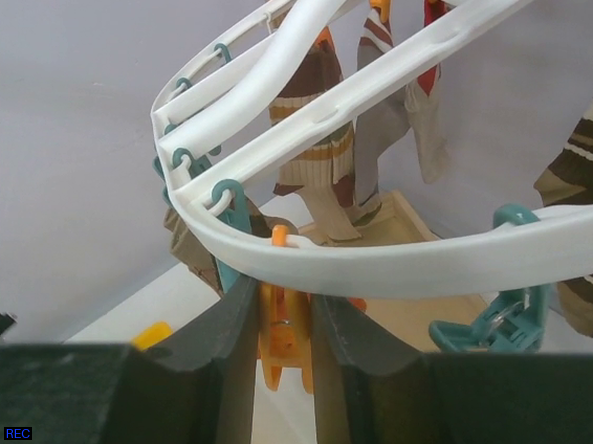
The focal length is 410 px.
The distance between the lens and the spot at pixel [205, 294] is 714 millimeters.
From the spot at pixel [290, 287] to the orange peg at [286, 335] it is 21 millimeters.
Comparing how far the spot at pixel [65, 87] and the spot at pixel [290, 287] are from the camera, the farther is the spot at pixel [65, 87].
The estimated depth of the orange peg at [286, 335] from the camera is 132 millimeters.
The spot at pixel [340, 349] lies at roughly 75 millimeters from the camera.
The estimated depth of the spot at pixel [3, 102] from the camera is 540 millimeters.
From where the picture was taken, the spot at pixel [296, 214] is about 802 millimeters away.
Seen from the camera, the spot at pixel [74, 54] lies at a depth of 562 millimeters.
